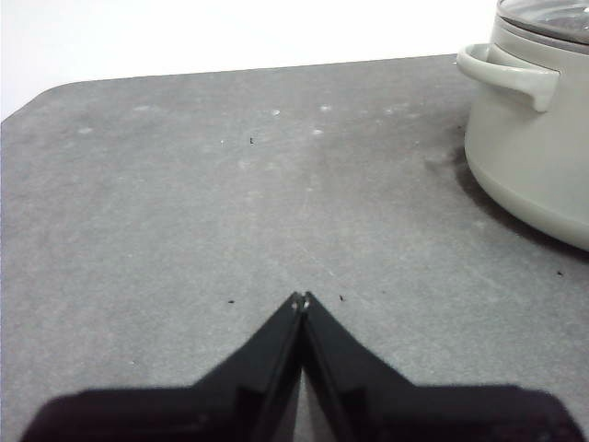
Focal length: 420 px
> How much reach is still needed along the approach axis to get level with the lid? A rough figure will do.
273 millimeters
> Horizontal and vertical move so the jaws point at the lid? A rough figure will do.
216 millimeters to the right and 109 millimeters up
